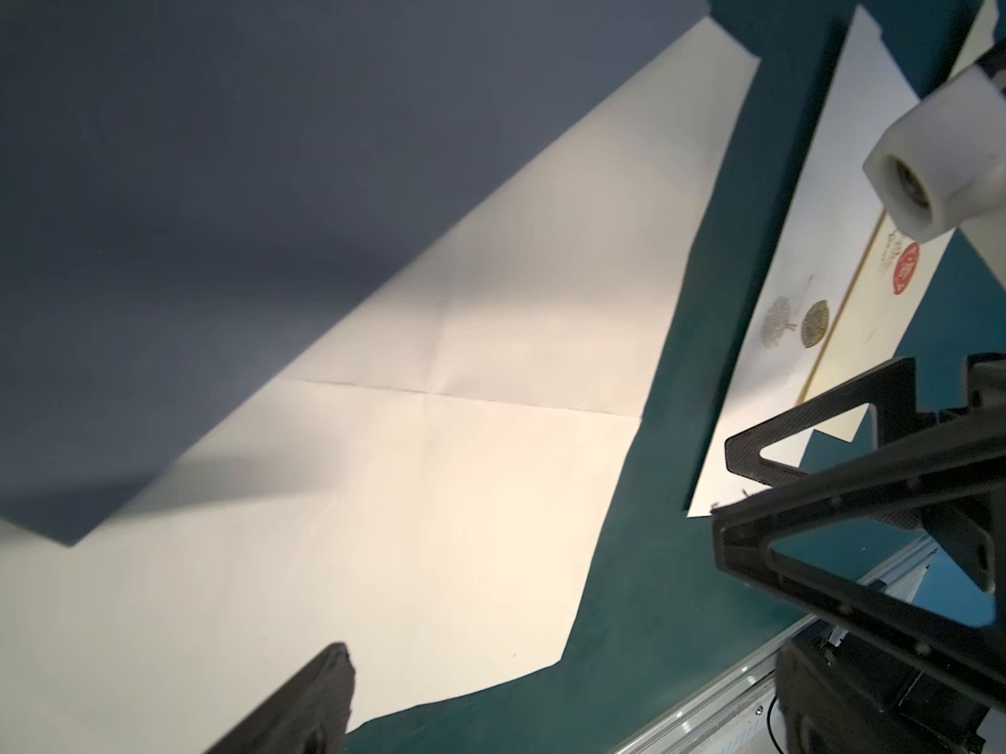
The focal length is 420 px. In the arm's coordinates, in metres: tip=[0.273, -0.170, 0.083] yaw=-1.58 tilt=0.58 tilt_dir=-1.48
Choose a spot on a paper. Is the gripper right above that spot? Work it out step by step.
Paper: at (381, 514)
Going straight down, the gripper lands at: (455, 483)
Gap right in the picture ~ -0.025 m
Gap up in the picture ~ -0.003 m
Picture right, in the arm's axes = (cos(yaw), sin(yaw)) = (cos(-1.58), sin(-1.58)) = (-0.009, -1.000)
Picture up, in the arm's axes = (-sin(yaw), cos(yaw)) = (1.000, -0.009)
Move = gap right * picture right + gap up * picture up = -0.025 * (-0.009, -1.000) + (-0.003) * (1.000, -0.009) = (-0.003, 0.025) m
Goal = tip + move = (0.273, -0.170) + (-0.003, 0.025) = (0.270, -0.145) m
Length of the move = sqrt((-0.003)**2 + 0.025**2) = 0.025 m
Lined up (within 0.02 m)? 0.025 >= 0.02, so no
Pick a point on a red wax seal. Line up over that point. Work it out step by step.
Red wax seal: at (905, 268)
Going straight down, the gripper lands at: (455, 483)
Gap right in the picture ~ 0.308 m
Gap up in the picture ~ 0.049 m
Picture right, in the arm's axes = (cos(yaw), sin(yaw)) = (cos(-1.58), sin(-1.58)) = (-0.009, -1.000)
Picture up, in the arm's axes = (-sin(yaw), cos(yaw)) = (1.000, -0.009)
Move = gap right * picture right + gap up * picture up = 0.308 * (-0.009, -1.000) + 0.049 * (1.000, -0.009) = (0.046, -0.308) m
Goal = tip + move = (0.273, -0.170) + (0.046, -0.308) = (0.319, -0.478) m
Length of the move = sqrt(0.046**2 + (-0.308)**2) = 0.311 m
Already lined up (within 0.02 m)? 0.311 >= 0.02, so no
